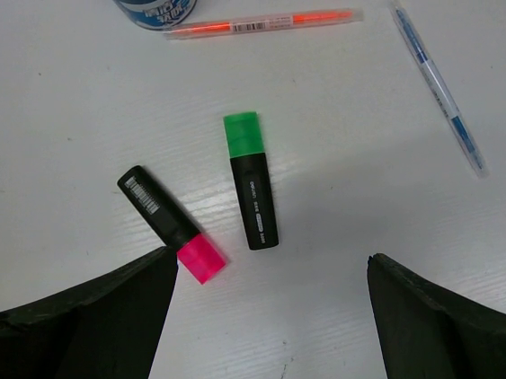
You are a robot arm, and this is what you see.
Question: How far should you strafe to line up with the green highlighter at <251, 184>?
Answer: Left: 20mm.

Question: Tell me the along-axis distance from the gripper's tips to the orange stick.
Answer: 205mm.

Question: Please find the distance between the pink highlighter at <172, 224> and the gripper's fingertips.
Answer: 145mm.

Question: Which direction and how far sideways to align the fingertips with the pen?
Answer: Right: 127mm.

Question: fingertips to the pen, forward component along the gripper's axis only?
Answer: 171mm.

